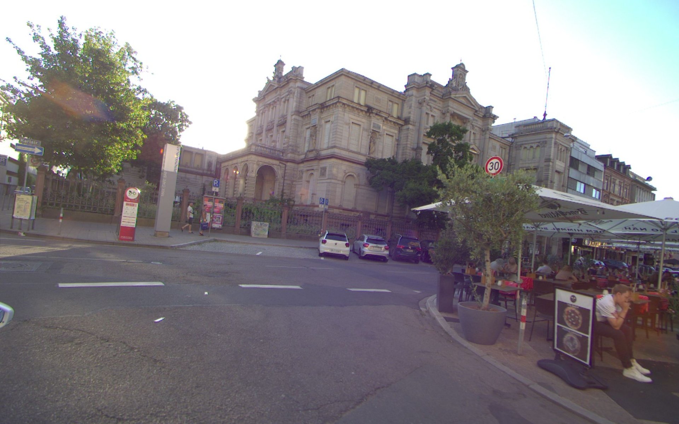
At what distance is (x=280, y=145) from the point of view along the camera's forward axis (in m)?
42.8

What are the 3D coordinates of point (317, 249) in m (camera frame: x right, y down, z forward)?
(-1.58, 1.81, 22.93)

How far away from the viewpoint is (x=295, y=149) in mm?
40394

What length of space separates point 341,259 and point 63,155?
59.3ft

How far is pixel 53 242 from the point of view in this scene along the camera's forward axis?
12.5m

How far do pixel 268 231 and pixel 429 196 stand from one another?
13212 mm

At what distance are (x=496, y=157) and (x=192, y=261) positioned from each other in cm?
999

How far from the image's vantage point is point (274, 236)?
24846 mm

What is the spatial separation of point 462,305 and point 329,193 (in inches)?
1036

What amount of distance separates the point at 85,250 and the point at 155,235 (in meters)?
7.40

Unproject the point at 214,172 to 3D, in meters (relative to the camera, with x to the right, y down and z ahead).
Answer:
(-24.85, -9.26, 68.78)

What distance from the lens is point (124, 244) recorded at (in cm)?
1352

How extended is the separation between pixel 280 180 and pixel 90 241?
90.3 ft

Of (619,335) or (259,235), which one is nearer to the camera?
(619,335)

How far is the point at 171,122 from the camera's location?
5723 centimetres

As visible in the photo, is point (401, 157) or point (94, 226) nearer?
point (94, 226)

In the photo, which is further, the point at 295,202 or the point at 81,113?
the point at 295,202

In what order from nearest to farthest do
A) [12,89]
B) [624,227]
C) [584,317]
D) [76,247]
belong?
[584,317] → [624,227] → [76,247] → [12,89]

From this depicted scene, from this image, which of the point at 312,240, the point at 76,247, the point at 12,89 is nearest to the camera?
the point at 76,247

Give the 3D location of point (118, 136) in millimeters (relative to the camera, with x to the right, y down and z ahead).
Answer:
(-13357, -4876, 20921)

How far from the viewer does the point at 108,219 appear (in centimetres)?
1922

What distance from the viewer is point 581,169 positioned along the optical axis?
52.6 meters

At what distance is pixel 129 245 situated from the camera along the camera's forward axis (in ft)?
44.6
